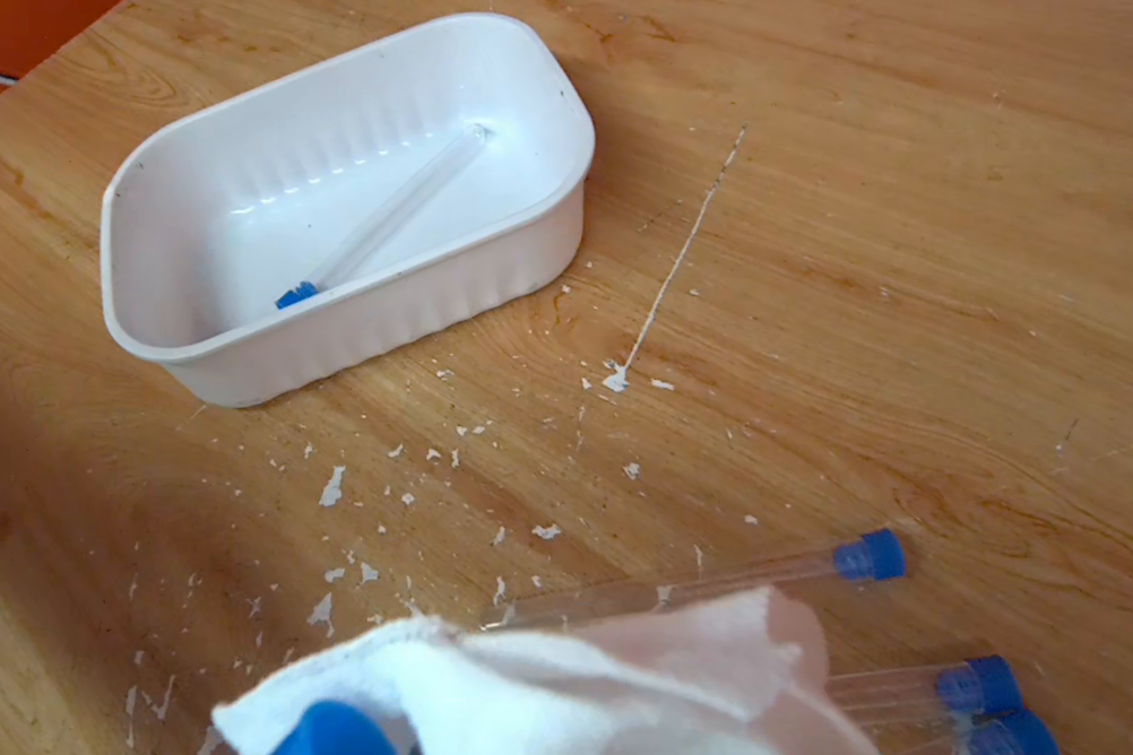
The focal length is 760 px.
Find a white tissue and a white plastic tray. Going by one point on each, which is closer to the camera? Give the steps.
White tissue: pixel (688, 747), depth: about 9.2 cm
White plastic tray: pixel (243, 187), depth: about 46.5 cm
Compare the depths: 9.2 < 46.5
Closer to the camera: white tissue
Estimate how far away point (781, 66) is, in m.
0.453
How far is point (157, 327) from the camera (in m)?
0.385
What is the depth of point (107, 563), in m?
0.359
